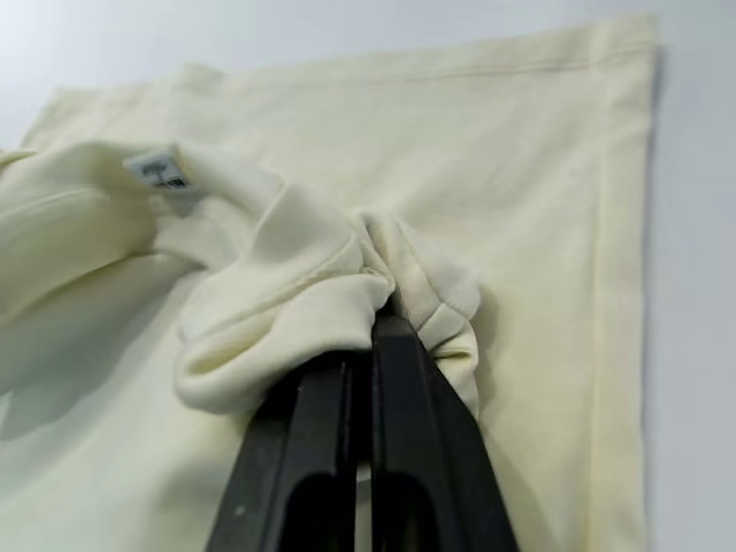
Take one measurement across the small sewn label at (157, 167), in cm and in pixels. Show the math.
Real span ~ 1.4 cm
Endpoints: (157, 152), (157, 189)
Span in pixels = 189 - 152 = 37 px
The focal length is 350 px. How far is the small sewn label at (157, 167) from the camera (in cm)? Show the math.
Distance = focal length * real span / span in pixels = 350 * 1.4 / 37 = 13.2 cm
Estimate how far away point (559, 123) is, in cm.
12.5
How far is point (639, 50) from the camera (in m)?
0.129
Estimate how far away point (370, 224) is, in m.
0.098
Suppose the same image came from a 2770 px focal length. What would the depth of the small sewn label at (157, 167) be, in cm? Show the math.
Distance = focal length * real span / span in pixels = 2770 * 1.4 / 37 = 104.8 cm
